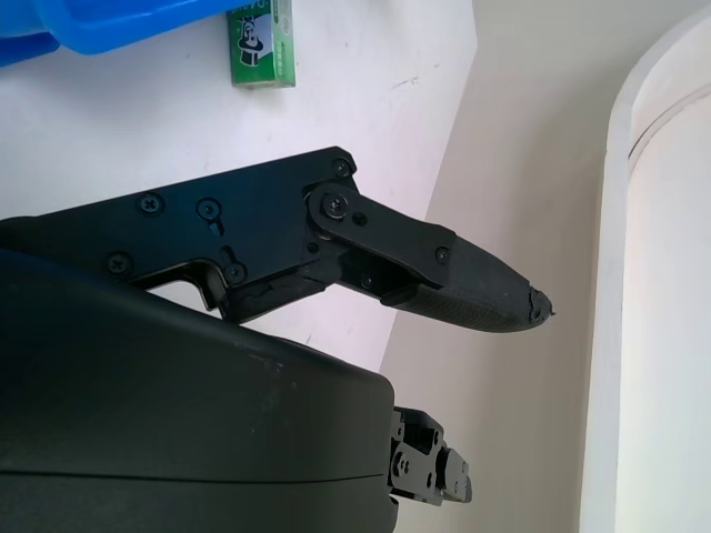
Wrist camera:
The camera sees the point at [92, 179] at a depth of 7.8 inches.
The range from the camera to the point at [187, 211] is 2.9 inches.
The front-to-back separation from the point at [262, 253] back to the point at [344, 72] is 10.9 inches.
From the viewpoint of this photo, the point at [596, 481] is 13.4 inches away.
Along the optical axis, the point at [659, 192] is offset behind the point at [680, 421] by 3.7 inches.
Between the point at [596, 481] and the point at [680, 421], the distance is 7.6 inches.
